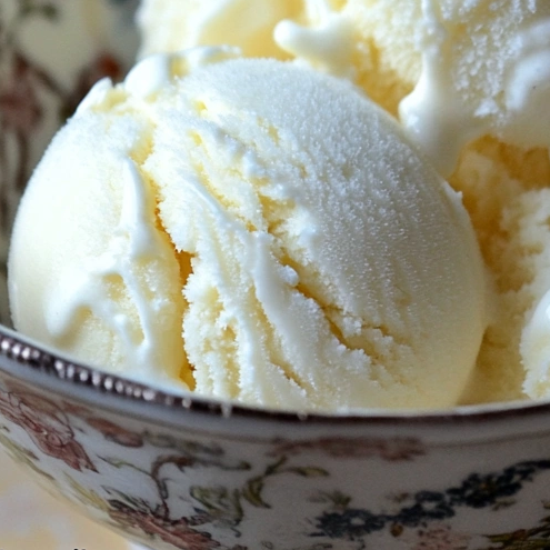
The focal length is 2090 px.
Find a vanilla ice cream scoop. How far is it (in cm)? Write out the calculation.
Position in the image: (251, 240)
Opposite edges: (31, 182), (483, 303)
Span in pixels = √((483 - 31)² + (303 - 182)²) = 468 px
Physical span ≈ 5.4 cm
Depth = focal length · physical span / span in pixels = 2090 · 5.4 / 468 = 24.1 cm
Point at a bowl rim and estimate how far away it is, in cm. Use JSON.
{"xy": [342, 421], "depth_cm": 20.9}
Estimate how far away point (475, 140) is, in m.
0.264
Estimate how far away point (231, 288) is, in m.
0.235
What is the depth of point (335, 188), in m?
0.242
